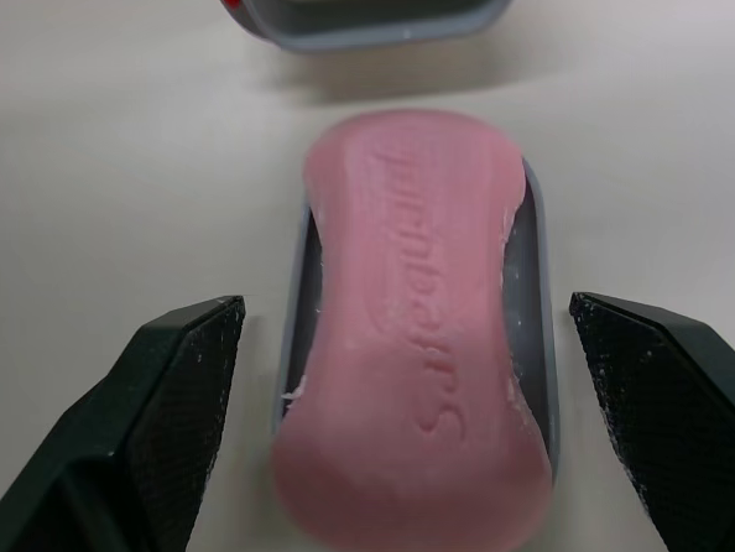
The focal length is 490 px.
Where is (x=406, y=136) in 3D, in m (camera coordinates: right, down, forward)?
(0.008, -0.029, 0.099)

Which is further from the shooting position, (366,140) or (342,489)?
(366,140)

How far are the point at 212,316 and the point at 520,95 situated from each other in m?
0.100

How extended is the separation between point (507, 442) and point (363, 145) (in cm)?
6.2

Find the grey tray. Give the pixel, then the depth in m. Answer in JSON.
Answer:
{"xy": [536, 290], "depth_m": 0.106}

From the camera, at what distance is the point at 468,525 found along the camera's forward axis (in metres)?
0.069

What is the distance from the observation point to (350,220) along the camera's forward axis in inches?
3.61

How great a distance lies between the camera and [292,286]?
0.360ft

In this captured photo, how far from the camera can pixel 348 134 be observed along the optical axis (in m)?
0.100

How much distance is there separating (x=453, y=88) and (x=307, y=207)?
0.178 feet

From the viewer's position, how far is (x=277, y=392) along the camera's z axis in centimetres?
10.1

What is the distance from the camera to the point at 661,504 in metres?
0.071

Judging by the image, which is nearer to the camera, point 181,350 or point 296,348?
point 181,350

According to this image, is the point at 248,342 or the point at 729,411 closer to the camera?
the point at 729,411

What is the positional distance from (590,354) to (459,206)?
3.8cm

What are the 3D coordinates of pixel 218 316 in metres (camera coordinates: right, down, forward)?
(-0.027, 0.007, 0.087)

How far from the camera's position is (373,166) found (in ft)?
0.316

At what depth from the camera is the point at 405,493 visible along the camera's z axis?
0.069 m
